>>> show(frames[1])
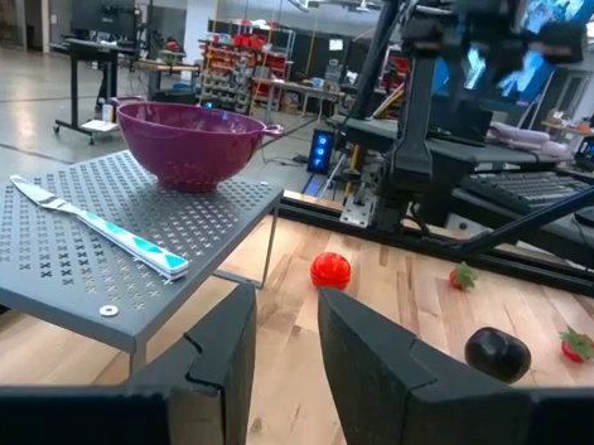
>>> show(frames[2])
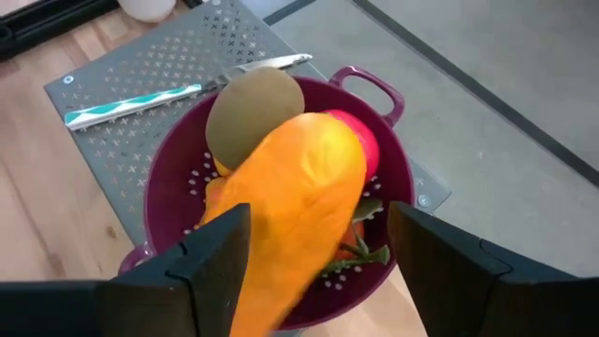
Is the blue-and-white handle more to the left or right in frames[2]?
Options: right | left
left
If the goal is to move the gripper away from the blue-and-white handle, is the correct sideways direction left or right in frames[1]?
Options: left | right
right
